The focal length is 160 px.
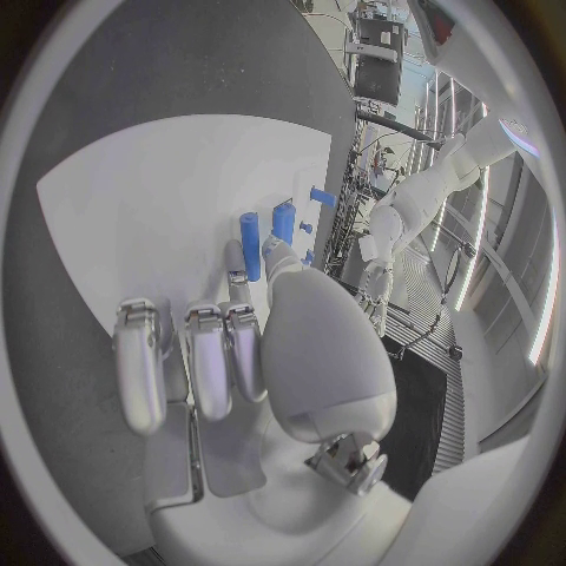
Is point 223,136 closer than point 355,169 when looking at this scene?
Yes

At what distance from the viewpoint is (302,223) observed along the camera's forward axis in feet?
0.827

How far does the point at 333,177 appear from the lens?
0.392m

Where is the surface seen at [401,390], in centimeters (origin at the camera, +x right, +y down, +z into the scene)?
(87.6, 61.4, 82.7)

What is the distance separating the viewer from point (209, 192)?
0.326 ft

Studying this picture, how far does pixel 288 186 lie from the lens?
0.189m

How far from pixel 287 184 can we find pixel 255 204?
63 millimetres

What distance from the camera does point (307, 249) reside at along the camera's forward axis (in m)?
0.345

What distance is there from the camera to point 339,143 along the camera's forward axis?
34.4 cm

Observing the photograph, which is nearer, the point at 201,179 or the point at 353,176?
the point at 201,179

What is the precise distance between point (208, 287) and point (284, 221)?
0.091 m

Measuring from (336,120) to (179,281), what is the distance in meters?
0.399

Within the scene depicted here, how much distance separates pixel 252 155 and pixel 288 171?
0.226ft

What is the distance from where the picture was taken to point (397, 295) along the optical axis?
25.45 inches

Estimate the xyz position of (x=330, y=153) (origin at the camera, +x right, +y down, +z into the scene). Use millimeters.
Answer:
(121, -238, 309)

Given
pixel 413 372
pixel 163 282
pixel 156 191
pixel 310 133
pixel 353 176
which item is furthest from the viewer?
pixel 413 372

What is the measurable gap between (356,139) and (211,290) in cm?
74.7

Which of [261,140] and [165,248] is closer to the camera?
[165,248]

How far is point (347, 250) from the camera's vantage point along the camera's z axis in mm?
916

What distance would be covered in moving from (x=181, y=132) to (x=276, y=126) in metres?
0.103

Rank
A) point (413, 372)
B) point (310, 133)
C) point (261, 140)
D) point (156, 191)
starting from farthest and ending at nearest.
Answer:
point (413, 372)
point (310, 133)
point (261, 140)
point (156, 191)

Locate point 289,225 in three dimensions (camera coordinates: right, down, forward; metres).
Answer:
(0.012, -0.049, 0.165)

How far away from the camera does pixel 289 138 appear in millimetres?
157
